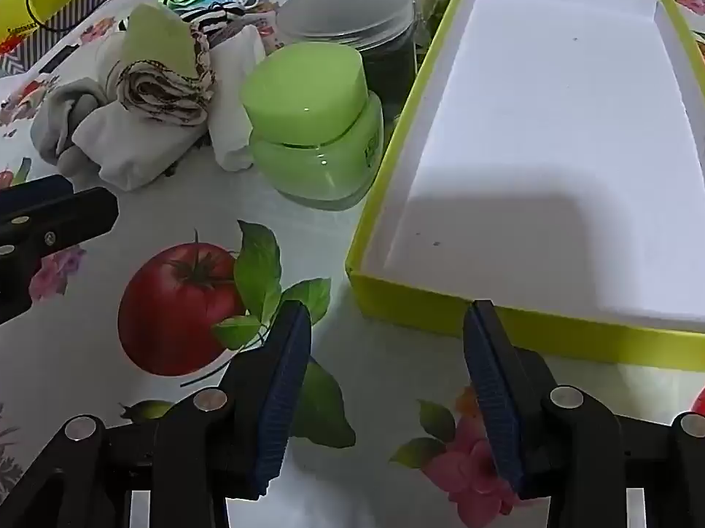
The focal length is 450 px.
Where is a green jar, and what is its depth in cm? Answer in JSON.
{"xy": [314, 113], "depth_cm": 16.1}
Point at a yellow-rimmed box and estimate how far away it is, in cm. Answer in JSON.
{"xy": [561, 176], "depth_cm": 19.7}
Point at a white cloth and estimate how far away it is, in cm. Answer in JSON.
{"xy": [230, 127], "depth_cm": 22.0}
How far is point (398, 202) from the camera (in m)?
0.19
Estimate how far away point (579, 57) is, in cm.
25.4
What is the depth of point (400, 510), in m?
0.12
